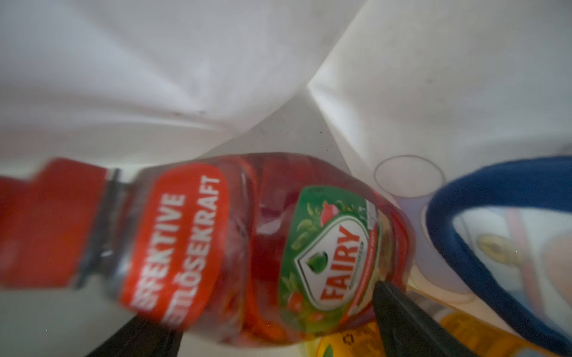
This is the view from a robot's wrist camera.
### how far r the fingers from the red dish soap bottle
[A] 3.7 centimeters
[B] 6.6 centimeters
[A]

